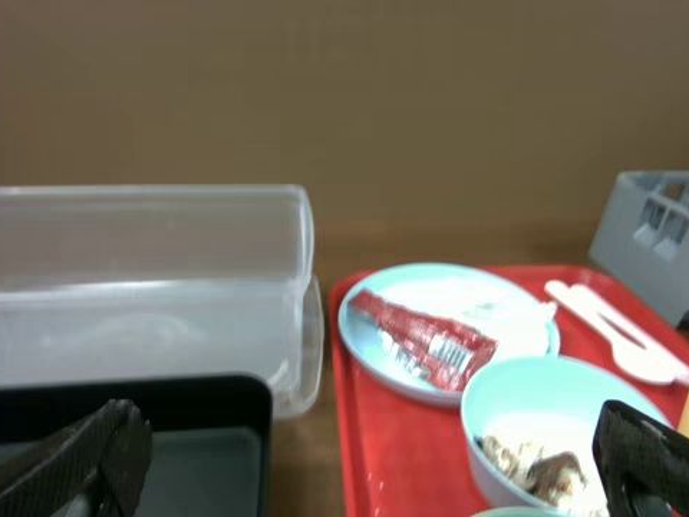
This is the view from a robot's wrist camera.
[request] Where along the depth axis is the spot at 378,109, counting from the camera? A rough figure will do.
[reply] 58 cm
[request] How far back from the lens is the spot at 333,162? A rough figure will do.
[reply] 60 cm
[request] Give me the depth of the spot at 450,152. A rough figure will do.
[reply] 61 cm
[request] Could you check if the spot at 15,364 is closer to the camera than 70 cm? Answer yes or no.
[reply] yes
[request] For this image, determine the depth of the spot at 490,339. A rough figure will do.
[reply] 35 cm
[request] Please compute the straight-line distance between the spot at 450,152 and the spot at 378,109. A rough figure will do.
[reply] 11 cm
